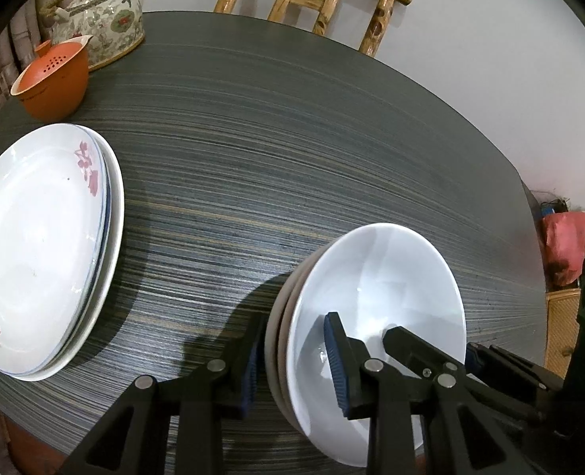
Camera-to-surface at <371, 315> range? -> That's 0.138 m.
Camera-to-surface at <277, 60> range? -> That's 0.250 m.
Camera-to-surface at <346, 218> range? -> That's 0.198 m.
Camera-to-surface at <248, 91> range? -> That's 0.214 m.
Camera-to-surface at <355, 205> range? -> That's 0.206 m.
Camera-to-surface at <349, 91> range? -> That's 0.270 m.
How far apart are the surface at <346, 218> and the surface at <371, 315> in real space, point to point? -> 0.088 m
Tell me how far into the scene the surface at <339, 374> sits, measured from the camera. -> 0.077 m.
